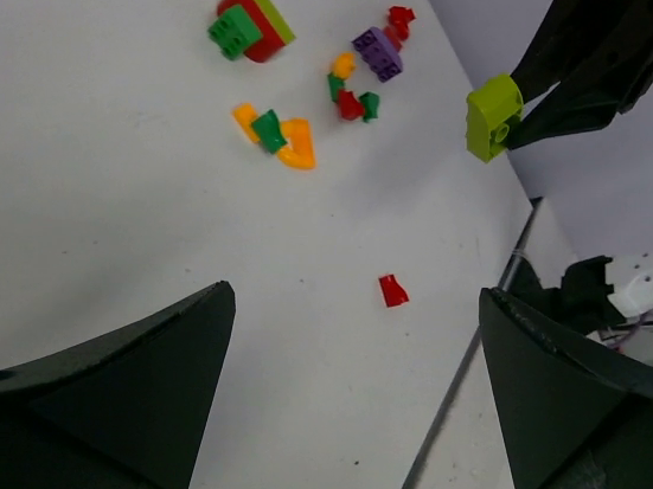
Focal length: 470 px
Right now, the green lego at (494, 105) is 18cm from the gripper tips.
